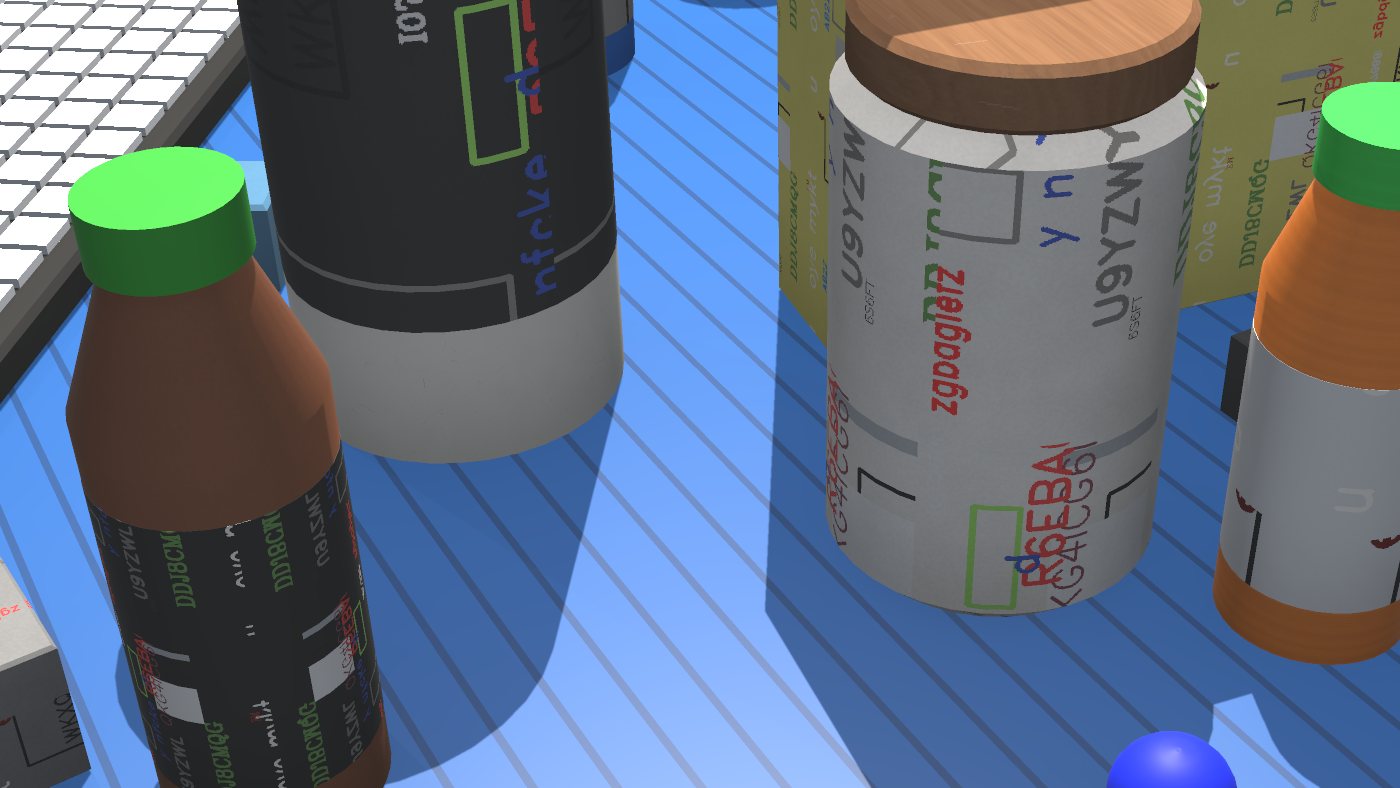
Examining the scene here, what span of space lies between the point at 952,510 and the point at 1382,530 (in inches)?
3.54

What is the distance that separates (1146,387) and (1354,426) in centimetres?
4.5

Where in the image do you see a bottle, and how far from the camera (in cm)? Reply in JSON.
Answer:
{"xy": [218, 488], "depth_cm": 34.9}

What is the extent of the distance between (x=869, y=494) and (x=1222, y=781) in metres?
0.104

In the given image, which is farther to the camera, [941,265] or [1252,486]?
[1252,486]

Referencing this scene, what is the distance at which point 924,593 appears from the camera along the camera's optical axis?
448mm

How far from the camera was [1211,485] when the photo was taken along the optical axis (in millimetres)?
492

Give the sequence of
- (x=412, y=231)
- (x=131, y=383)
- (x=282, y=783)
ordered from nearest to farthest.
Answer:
(x=131, y=383)
(x=282, y=783)
(x=412, y=231)

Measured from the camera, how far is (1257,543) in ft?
1.410

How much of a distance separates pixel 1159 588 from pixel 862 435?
8.3 centimetres

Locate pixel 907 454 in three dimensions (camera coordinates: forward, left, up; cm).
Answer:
(42.9, -4.5, -1.3)

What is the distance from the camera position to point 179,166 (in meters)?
0.346

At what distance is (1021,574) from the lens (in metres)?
0.439

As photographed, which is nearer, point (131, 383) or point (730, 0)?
point (131, 383)

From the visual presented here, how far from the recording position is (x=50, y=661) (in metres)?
0.401

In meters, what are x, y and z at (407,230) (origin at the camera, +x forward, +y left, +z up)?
(0.470, 0.070, 0.039)

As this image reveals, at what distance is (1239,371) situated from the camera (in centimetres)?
50.6

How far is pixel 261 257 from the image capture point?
57.4 cm
